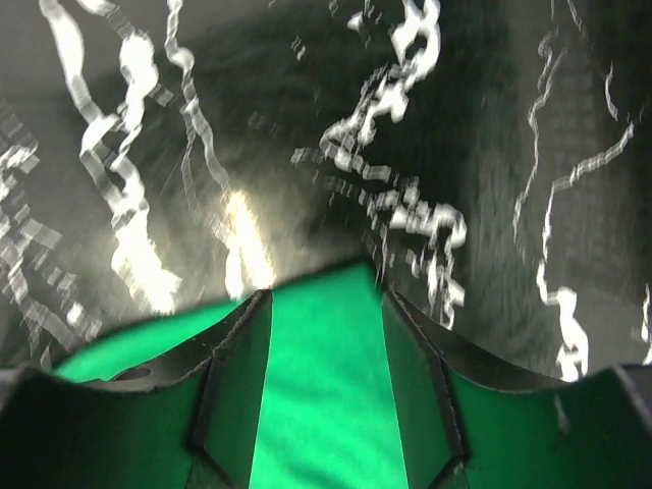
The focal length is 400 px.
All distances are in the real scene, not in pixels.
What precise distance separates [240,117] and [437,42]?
78 millimetres

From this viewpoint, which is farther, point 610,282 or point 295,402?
point 295,402

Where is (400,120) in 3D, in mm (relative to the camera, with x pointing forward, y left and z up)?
(151, -27, 49)

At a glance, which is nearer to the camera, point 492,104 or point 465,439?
point 465,439

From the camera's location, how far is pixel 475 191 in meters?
0.158

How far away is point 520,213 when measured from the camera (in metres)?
0.159

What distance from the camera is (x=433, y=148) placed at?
15.3 cm

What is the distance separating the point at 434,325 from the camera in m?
0.107

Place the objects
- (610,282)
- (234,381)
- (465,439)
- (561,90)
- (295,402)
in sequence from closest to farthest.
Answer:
(465,439) → (234,381) → (561,90) → (610,282) → (295,402)

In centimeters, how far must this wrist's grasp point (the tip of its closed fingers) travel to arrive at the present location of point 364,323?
4.3

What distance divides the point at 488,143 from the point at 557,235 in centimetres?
4.9

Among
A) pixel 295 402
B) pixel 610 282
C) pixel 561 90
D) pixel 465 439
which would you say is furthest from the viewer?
pixel 295 402

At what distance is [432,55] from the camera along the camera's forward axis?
0.463 ft

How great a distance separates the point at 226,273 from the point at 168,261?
28 mm

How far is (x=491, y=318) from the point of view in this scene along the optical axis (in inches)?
7.02

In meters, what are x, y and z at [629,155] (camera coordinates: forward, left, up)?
(0.146, -0.111, 0.035)

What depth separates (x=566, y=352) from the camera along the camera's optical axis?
181 mm

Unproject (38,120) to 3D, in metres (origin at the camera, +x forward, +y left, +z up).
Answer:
(0.167, 0.124, 0.054)

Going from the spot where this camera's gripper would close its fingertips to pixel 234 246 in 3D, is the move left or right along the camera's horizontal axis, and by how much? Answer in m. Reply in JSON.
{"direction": "left", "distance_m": 0.041}

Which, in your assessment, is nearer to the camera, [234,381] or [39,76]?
[234,381]

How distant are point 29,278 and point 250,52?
16.0 centimetres

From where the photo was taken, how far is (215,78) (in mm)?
153

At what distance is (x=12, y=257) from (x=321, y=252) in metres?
0.155

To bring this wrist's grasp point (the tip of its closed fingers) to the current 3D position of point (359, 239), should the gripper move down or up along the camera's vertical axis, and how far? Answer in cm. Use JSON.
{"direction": "up", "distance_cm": 2.3}

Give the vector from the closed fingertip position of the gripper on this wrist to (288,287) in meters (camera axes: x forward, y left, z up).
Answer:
(0.035, 0.017, 0.002)

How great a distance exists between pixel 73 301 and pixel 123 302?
0.092ft

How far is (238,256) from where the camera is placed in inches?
7.13
